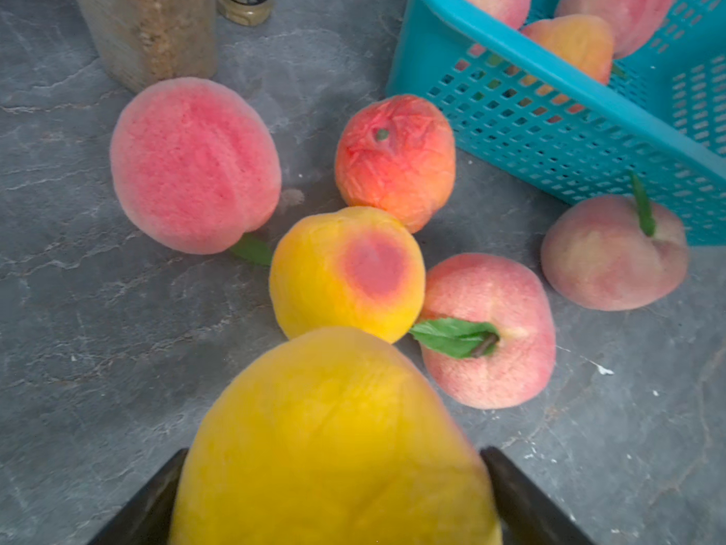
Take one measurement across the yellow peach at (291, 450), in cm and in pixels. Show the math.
True size ≈ 6.2 cm
Edges: (190, 450), (474, 450)
Size in pixels = 474 - 190 = 284 px
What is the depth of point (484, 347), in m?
0.170
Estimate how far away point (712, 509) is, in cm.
27.6
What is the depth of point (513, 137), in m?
0.228
